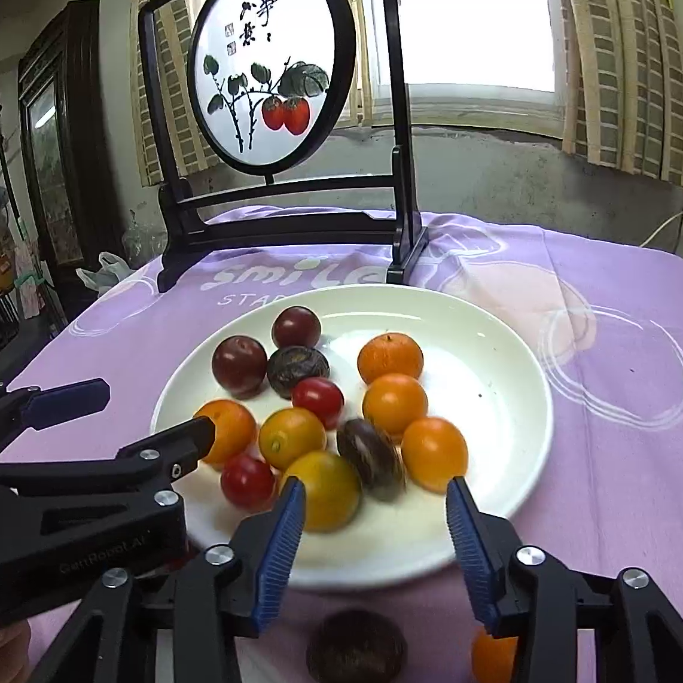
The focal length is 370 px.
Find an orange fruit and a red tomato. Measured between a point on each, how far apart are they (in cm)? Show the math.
Orange fruit: at (390, 353), depth ≈ 23.5 cm
Red tomato: at (316, 393), depth ≈ 22.0 cm
Gap in the image plane ≈ 5.1 cm
Depth gap = 23.5 − 22.0 = 1.5 cm
Total distance = √(gap in the image plane² + depth gap²) = √(5.1² + 1.5²) = 5.3 cm
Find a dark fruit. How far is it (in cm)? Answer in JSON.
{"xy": [240, 361], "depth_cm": 24.2}
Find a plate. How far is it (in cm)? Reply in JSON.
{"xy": [482, 380], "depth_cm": 25.3}
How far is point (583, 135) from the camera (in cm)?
57.8
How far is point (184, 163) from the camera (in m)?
0.88
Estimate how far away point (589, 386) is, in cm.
23.8
